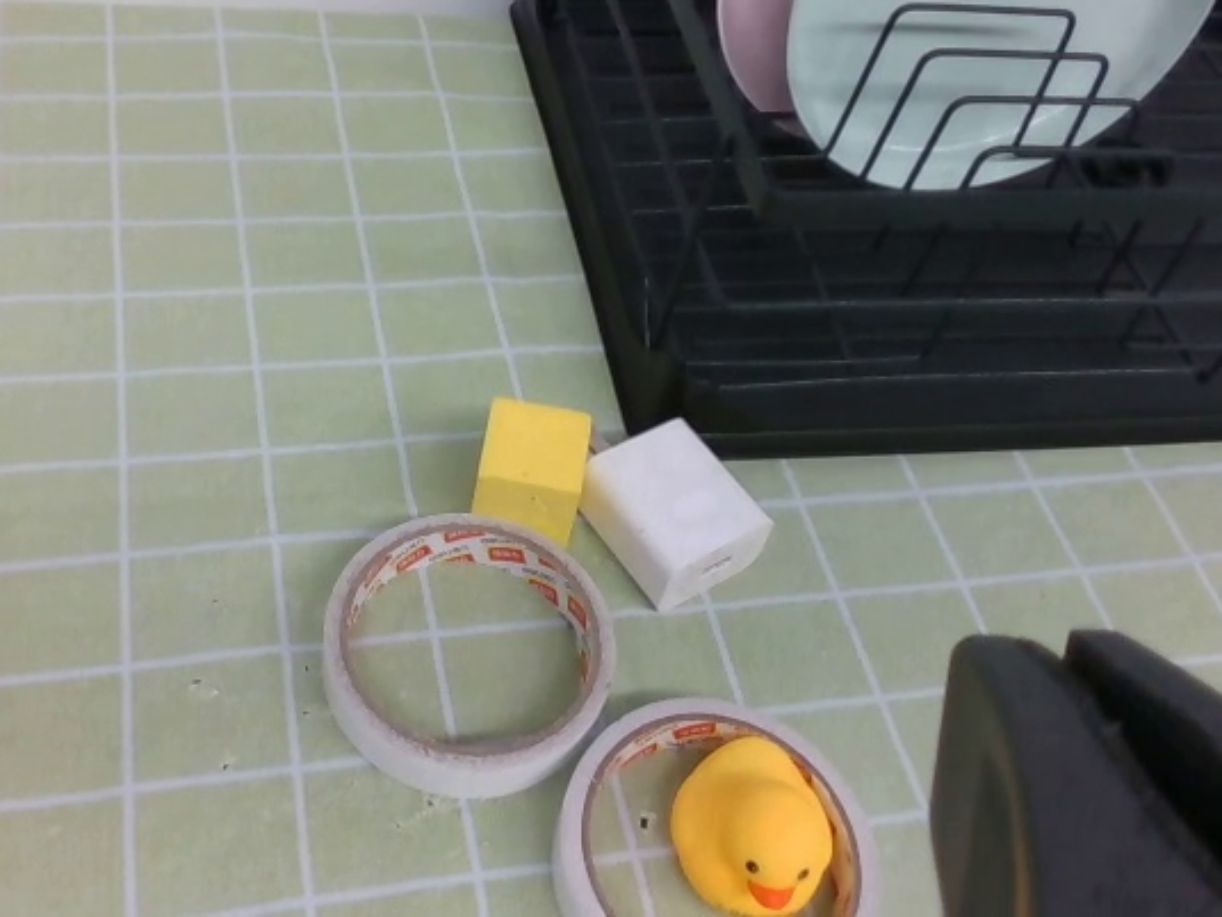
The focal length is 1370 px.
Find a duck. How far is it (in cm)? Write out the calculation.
Pixel: (753, 836)
Edges: (687, 877), (816, 791)
Size in the image = √((816 − 687)² + (877 − 791)²) = 155 px
Actual size ≈ 4.6 cm
Depth = focal length × actual size / size in the image = 1370 × 4.6 / 155 = 40.7 cm
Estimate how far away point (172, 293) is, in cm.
54.7
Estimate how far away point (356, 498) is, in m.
0.49
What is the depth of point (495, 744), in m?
0.44
